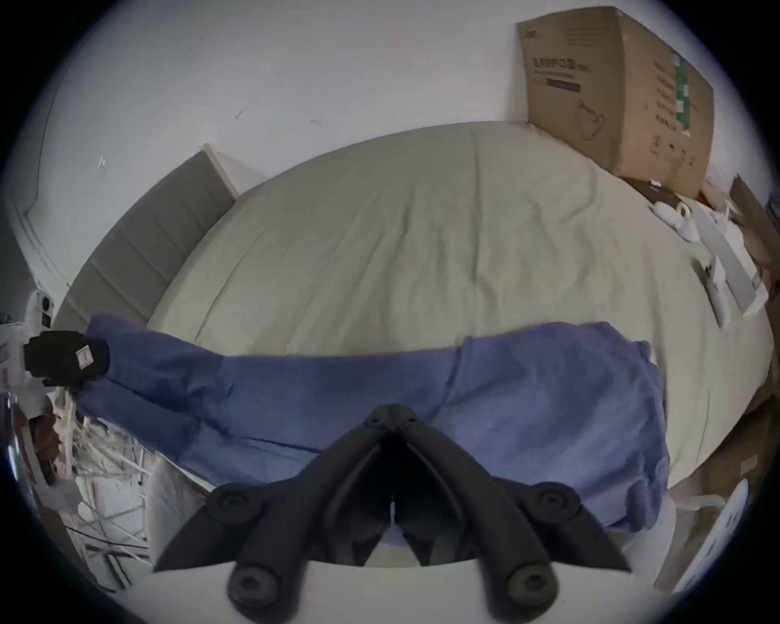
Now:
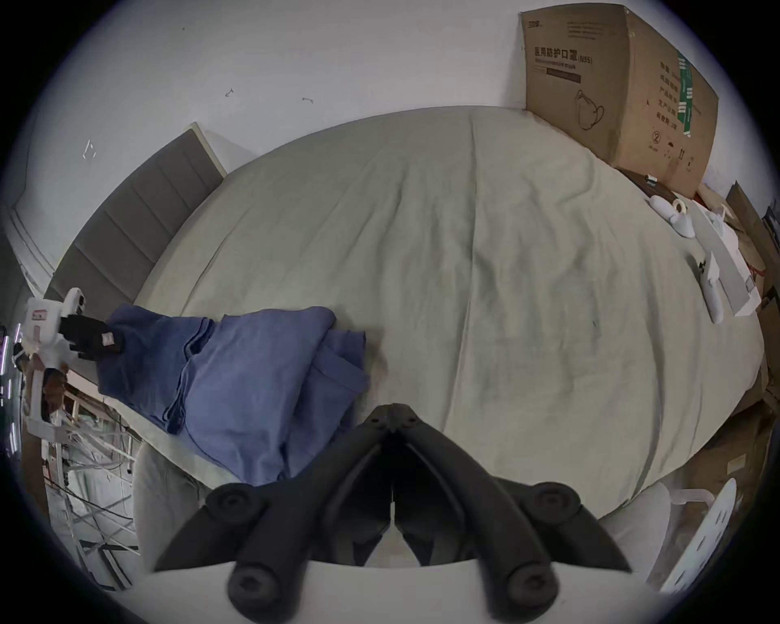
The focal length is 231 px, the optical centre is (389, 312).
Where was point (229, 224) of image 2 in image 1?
[243, 247]
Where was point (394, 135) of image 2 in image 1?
[400, 157]
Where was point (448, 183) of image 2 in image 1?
[453, 207]
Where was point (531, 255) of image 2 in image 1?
[533, 277]
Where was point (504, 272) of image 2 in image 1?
[507, 296]
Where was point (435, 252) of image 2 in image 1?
[441, 278]
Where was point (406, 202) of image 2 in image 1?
[413, 228]
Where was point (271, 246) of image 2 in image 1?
[284, 271]
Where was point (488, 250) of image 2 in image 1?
[491, 275]
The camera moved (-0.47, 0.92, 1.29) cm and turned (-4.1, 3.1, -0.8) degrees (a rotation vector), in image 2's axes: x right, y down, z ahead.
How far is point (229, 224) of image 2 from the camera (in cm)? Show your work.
Match in image 1: (243, 247)
Lens distortion: too large to triangulate
Depth by eye ≈ 43.7 cm
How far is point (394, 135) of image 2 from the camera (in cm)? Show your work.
Match in image 1: (400, 157)
Lens distortion: too large to triangulate
Depth by eye ≈ 49.6 cm
